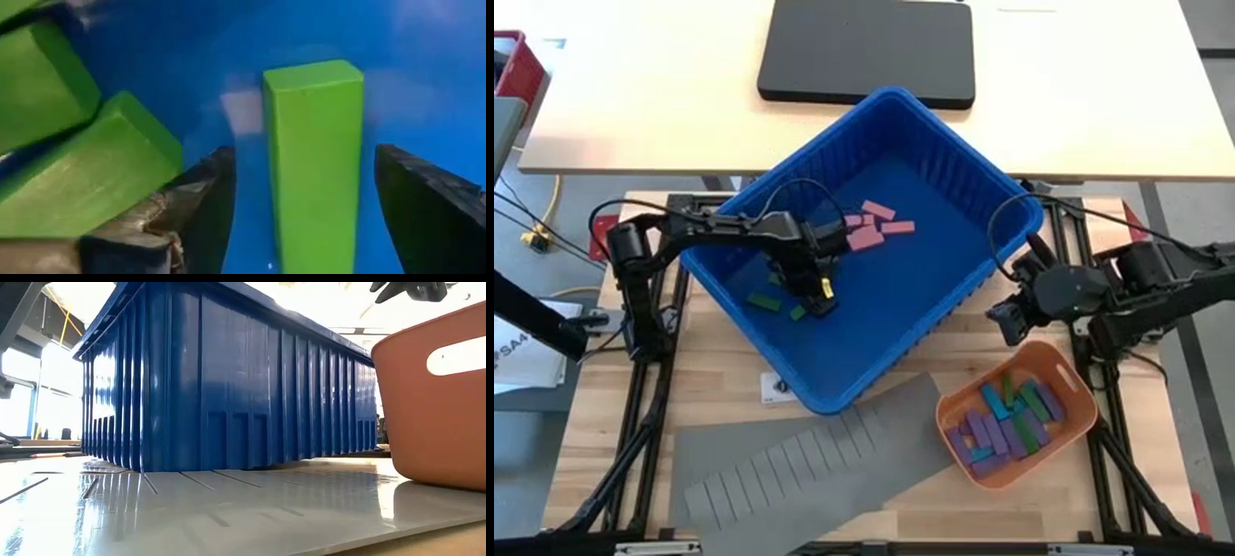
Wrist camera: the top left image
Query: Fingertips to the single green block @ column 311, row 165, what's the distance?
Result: Close to 0.7 cm.
